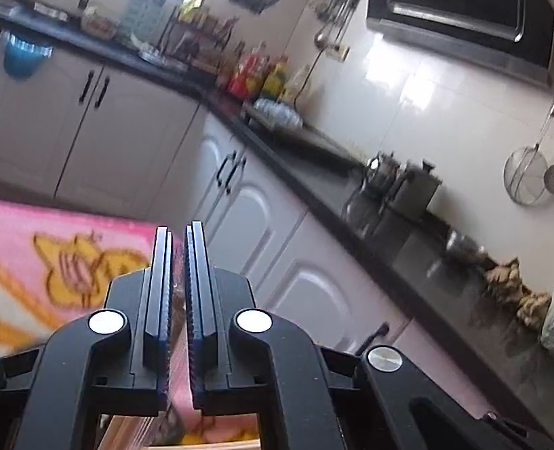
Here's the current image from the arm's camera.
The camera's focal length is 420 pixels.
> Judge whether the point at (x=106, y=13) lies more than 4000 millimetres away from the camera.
nope
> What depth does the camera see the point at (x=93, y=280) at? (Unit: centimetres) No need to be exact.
56 centimetres
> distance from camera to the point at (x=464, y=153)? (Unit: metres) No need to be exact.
1.27 metres
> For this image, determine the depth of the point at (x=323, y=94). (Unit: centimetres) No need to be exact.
188 centimetres
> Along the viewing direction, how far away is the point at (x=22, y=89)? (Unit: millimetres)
1221 millimetres
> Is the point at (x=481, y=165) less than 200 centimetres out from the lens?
yep
